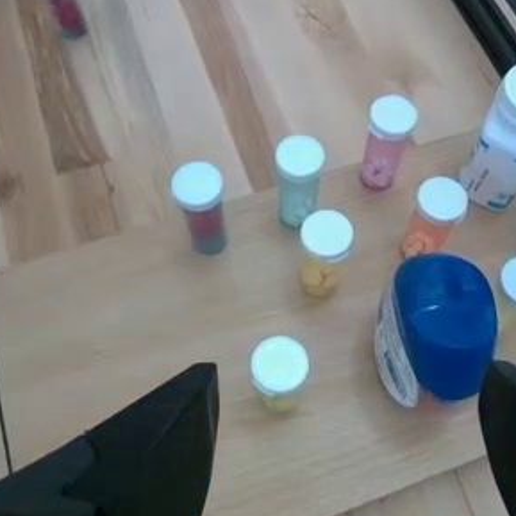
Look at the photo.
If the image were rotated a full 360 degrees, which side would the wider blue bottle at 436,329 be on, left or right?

right

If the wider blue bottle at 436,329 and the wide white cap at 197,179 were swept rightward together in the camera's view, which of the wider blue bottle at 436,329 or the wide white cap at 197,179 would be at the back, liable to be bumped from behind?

the wide white cap

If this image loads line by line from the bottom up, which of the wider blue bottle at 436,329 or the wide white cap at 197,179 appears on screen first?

the wider blue bottle

